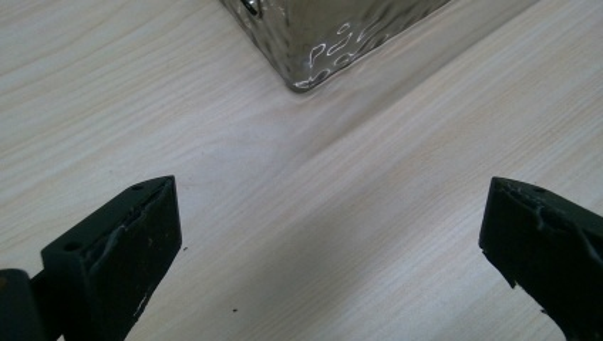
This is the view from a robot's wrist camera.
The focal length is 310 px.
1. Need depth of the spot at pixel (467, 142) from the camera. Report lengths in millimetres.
About 182 millimetres.
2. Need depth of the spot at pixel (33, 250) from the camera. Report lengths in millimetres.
About 160 millimetres.
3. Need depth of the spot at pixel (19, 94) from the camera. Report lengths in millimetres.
About 184 millimetres.
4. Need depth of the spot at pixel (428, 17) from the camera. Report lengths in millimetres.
About 205 millimetres.
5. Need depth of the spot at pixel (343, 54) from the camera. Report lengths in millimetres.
About 174 millimetres.
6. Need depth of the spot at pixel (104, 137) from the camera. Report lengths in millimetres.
About 178 millimetres.
